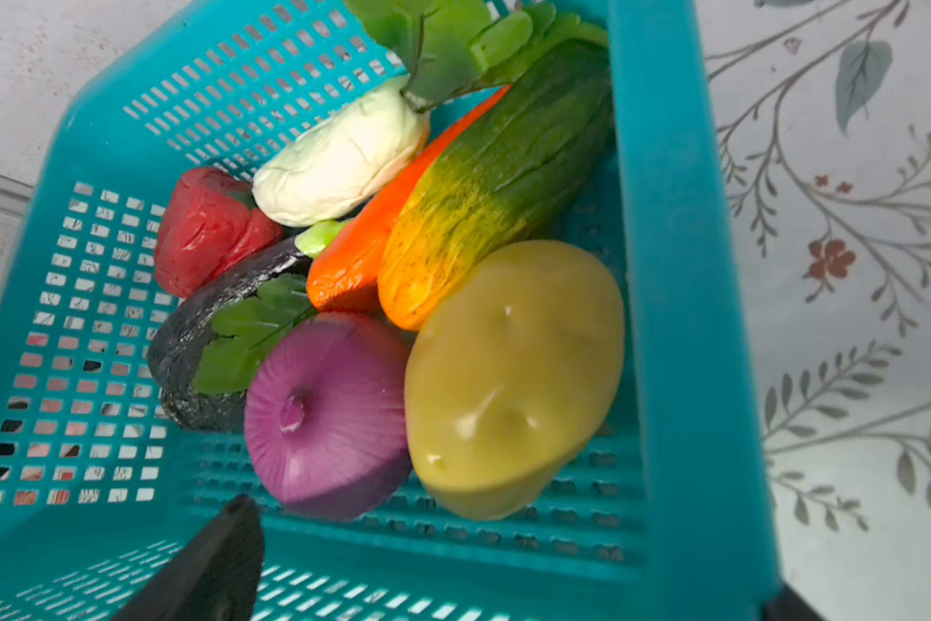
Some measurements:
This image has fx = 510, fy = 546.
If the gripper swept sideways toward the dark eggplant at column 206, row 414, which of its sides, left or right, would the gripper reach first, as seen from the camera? Right
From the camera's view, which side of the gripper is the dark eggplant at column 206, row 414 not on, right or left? Right
